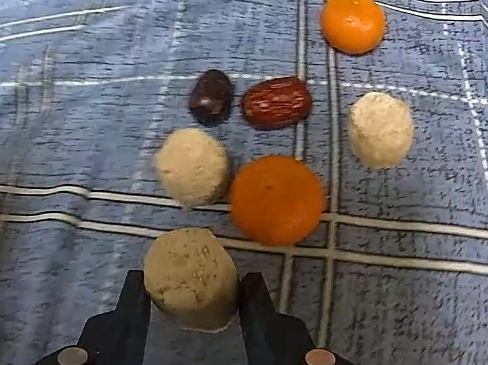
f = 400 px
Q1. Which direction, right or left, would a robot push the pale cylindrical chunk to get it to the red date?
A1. Right.

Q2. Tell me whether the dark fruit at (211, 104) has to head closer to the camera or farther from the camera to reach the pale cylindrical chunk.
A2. Closer.

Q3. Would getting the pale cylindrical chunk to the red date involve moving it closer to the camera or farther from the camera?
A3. Farther.

